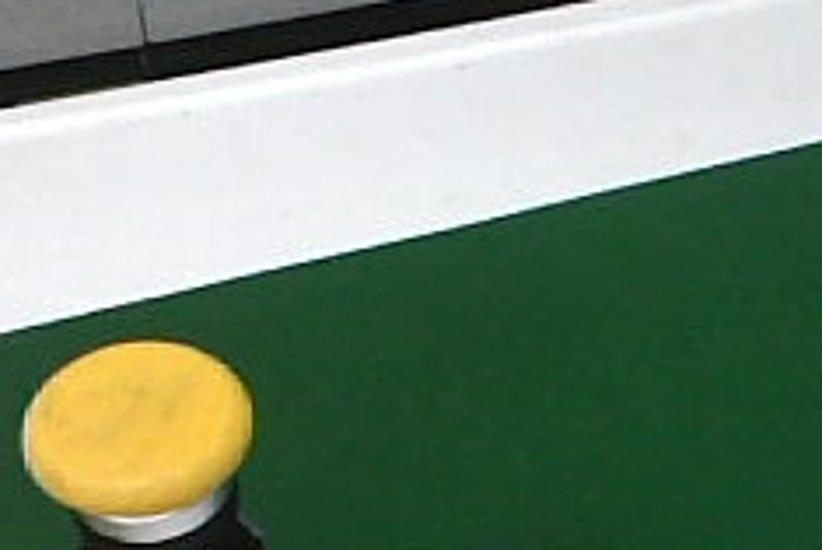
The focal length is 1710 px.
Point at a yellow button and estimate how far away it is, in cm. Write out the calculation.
Pixel: (134, 429)
Opposite edges: (26, 429), (250, 429)
Size in the image = 250 - 26 = 224 px
Real size ≈ 3.6 cm
Distance from the camera = focal length × real size / size in the image = 1710 × 3.6 / 224 = 27.5 cm
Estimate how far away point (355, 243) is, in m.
0.529
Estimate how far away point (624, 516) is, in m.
0.367
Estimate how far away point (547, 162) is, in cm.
55.4
